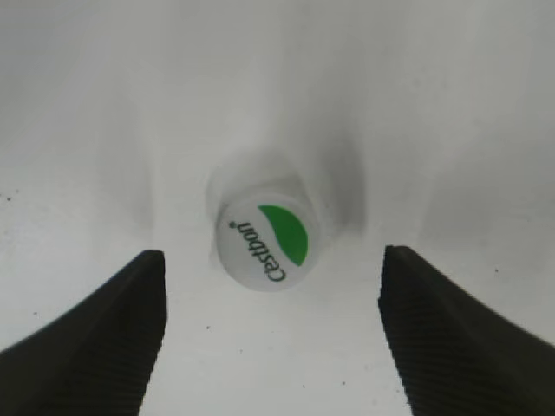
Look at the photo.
Could you estimate how far the spot at (466, 274) is from the camera, in cm? Number only.
Answer:
12.9
Could you estimate how far the cap @ (264, 234) is from the camera, in cm? Number only.
Answer:
11.7
Could you estimate how far the spot at (453, 316) is from the camera, in cm? Number only.
Answer:
8.3
